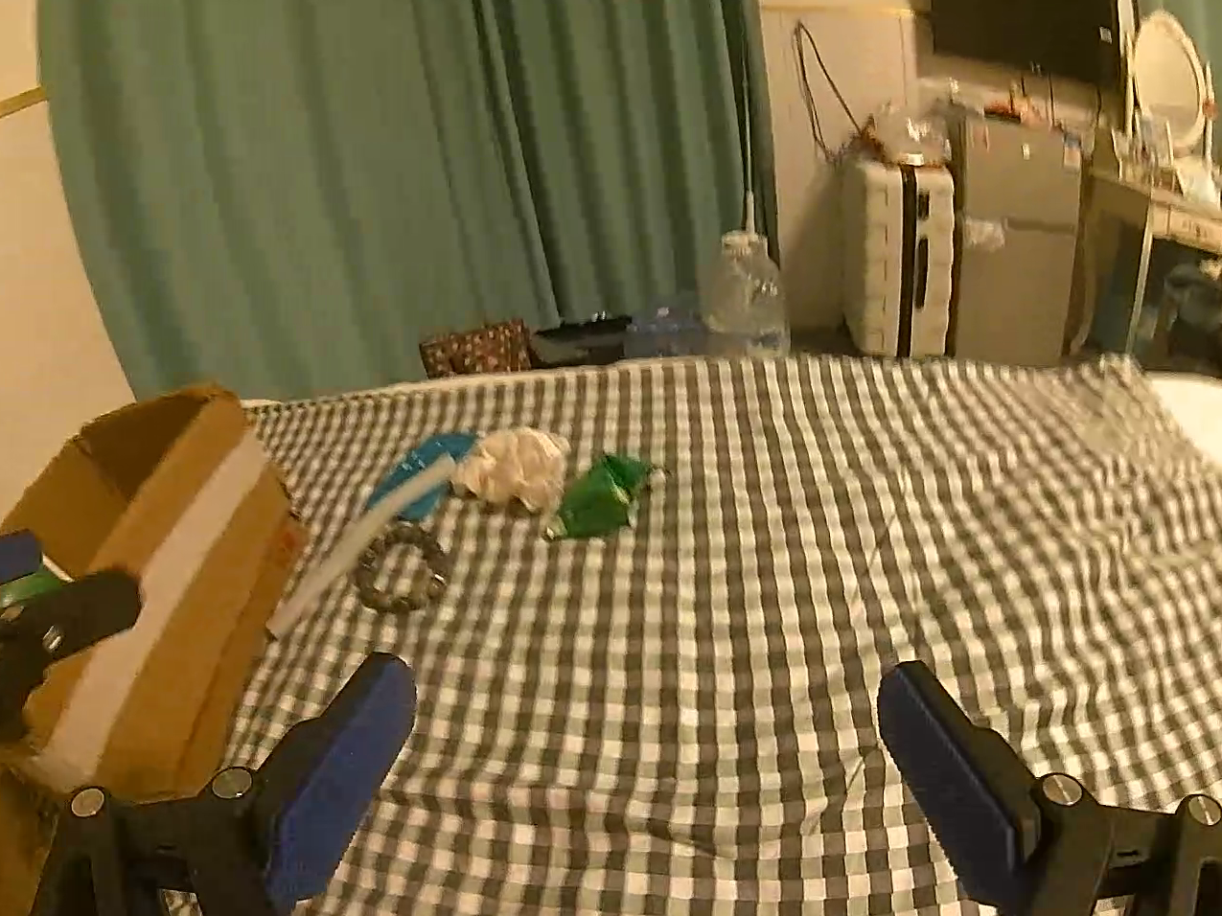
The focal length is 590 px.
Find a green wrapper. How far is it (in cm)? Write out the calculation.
Location: (598, 501)
Opposite edges: (582, 538), (624, 455)
Apparent size = sqrt((624 - 582)^2 + (538 - 455)^2) = 93 px
Physical size: about 5.9 cm
Distance = focal length * physical size / apparent size = 590 * 5.9 / 93 = 37.4 cm
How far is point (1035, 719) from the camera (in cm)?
21.8
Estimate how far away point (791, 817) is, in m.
0.211
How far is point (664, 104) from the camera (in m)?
1.624
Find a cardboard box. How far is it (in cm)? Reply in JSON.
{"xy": [167, 488], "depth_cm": 25.0}
